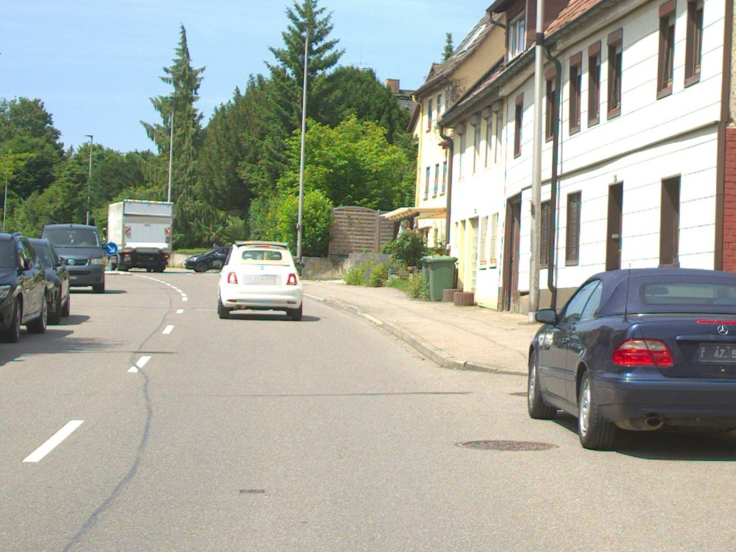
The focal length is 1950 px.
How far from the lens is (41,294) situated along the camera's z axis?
2830 centimetres

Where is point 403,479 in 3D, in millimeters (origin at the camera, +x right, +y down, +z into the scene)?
(231, 1299, 12571)

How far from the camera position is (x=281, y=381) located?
69.0 ft

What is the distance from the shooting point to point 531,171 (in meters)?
40.2

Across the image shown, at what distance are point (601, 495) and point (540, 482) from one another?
69 cm

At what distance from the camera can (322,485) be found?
1233 cm

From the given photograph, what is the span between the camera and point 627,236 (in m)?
30.4

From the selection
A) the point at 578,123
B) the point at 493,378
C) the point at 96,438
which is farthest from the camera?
the point at 578,123

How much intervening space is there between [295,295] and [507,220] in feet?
25.8

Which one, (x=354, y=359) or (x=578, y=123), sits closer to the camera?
(x=354, y=359)

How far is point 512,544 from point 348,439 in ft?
17.1

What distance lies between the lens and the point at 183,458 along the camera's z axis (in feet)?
44.7

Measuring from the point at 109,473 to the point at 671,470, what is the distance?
381cm

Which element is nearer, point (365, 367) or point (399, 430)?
point (399, 430)

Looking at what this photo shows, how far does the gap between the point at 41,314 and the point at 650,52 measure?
32.3 ft

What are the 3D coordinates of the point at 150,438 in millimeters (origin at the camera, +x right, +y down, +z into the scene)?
(-1671, 1238, 15004)

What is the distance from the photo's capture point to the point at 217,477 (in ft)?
41.9

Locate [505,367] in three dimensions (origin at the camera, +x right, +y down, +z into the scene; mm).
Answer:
(1690, 1130, 24101)

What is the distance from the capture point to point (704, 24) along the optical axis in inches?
1040

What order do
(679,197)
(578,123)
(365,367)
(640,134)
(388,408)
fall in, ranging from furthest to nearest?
(578,123) → (640,134) → (679,197) → (365,367) → (388,408)

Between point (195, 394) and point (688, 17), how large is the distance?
454 inches

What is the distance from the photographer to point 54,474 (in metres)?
12.7

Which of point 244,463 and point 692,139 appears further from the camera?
point 692,139
